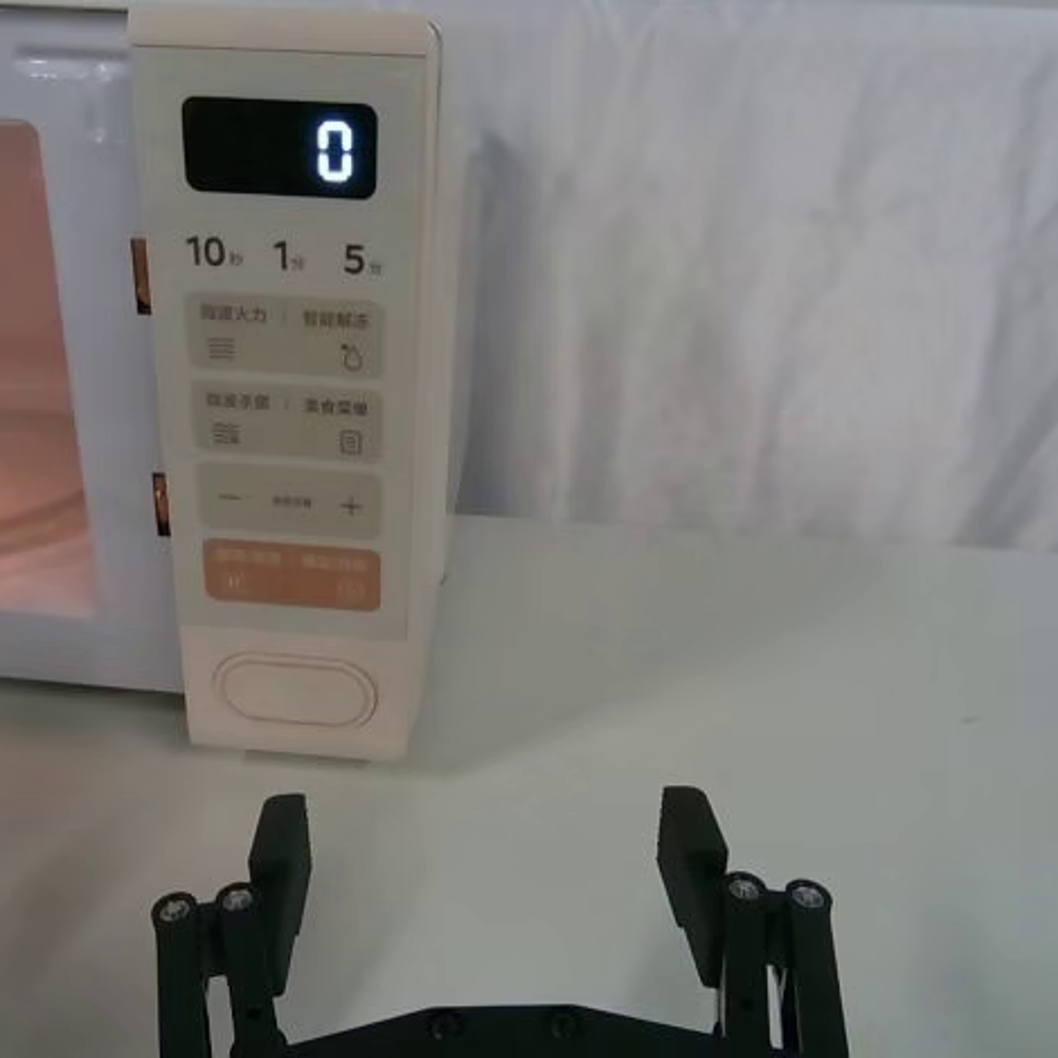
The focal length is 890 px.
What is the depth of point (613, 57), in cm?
51.8
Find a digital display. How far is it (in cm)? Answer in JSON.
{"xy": [246, 145], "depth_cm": 23.5}
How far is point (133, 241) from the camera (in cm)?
24.9
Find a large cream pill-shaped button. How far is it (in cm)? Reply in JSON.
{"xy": [316, 692], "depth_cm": 30.8}
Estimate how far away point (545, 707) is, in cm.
37.7
